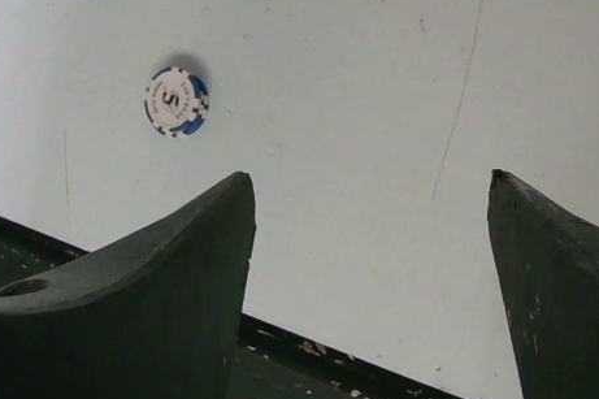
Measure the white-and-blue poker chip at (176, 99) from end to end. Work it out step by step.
Actual size ≈ 4.2 cm
Opposite edges: (176, 68), (176, 137)
Apparent size = 137 - 68 = 69 px
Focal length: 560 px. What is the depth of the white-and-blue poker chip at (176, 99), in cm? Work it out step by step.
Distance = focal length · actual size / apparent size = 560 · 4.2 / 69 = 34.1 cm
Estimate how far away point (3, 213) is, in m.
0.39
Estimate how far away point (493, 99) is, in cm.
28.7
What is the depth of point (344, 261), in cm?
30.8
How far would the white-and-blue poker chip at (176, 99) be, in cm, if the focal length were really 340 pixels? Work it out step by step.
Distance = focal length · actual size / apparent size = 340 · 4.2 / 69 = 20.7 cm
